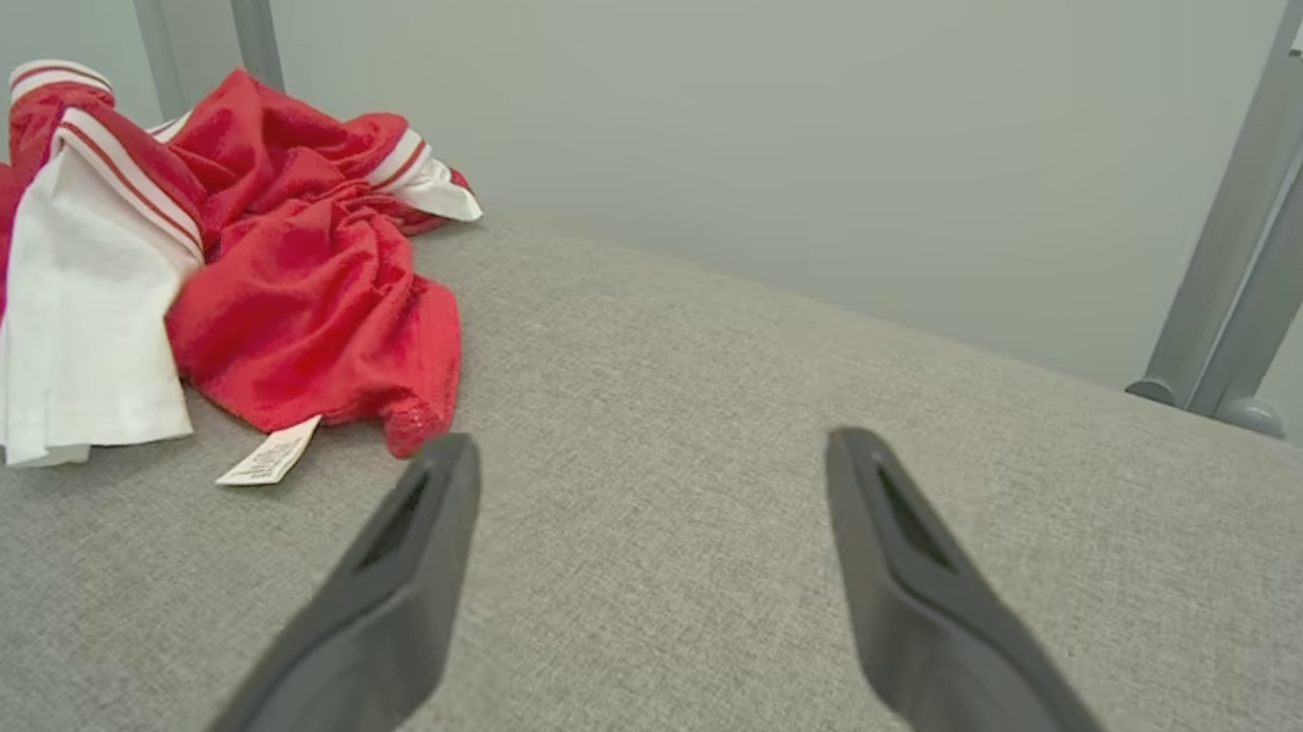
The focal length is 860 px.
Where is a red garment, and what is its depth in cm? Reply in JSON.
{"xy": [312, 326], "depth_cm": 33.3}
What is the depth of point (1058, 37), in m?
0.568
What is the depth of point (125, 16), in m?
0.873
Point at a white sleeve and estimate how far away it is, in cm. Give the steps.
Position in the image: (86, 393)
Opposite edges: (7, 283), (168, 305)
Size in pixels = √((168 − 7)² + (305 − 283)²) = 162 px
Physical size ≈ 5.5 cm
Depth = focal length × physical size ÷ size in pixels = 860 × 5.5 ÷ 162 = 29.2 cm
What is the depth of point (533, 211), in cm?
88.2
